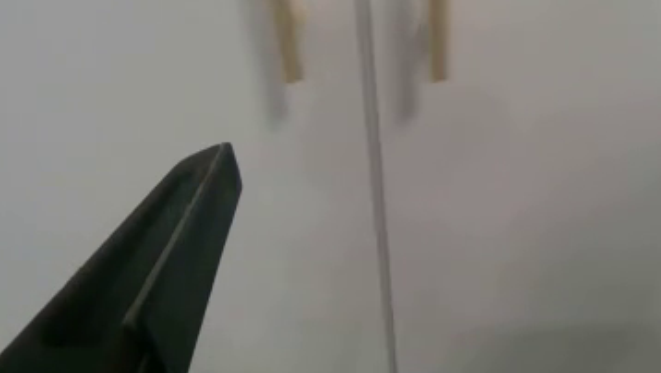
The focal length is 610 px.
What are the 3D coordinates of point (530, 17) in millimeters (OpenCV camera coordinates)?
(113, -95, 326)

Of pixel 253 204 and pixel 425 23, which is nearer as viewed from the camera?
pixel 425 23

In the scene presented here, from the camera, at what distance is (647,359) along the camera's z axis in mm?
542

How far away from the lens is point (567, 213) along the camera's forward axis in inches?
16.65

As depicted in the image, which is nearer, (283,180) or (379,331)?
(283,180)

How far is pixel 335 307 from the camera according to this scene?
1.685 ft

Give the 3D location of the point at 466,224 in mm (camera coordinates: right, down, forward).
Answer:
(102, 28, 438)

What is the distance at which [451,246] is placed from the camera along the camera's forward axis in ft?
1.49

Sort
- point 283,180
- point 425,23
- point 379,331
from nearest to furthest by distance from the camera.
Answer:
1. point 425,23
2. point 283,180
3. point 379,331

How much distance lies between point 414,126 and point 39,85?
22.7 cm

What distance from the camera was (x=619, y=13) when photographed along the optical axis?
318mm

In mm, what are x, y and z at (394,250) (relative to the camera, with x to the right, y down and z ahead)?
(51, 49, 463)

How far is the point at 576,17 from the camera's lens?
1.058ft

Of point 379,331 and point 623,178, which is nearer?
point 623,178

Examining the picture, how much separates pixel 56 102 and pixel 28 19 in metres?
0.06

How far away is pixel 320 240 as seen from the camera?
461mm

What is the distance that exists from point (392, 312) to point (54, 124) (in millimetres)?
292

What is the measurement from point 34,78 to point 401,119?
8.67 inches

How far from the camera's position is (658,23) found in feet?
1.05

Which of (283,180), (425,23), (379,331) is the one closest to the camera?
(425,23)

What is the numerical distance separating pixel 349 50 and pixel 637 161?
21.0cm

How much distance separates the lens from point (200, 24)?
35.0cm

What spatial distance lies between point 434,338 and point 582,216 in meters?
0.19
